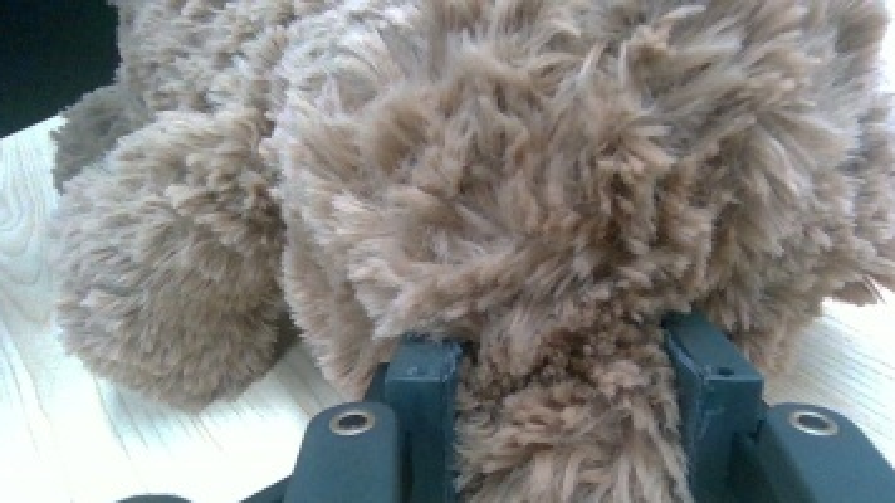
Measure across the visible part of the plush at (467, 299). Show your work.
True size ≈ 20.1 cm
Edge pixels: (61, 299), (873, 299)
Apparent size = 873 − 61 = 812 px
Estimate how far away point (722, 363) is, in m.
0.07
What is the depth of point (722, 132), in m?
0.08
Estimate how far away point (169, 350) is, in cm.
16.1
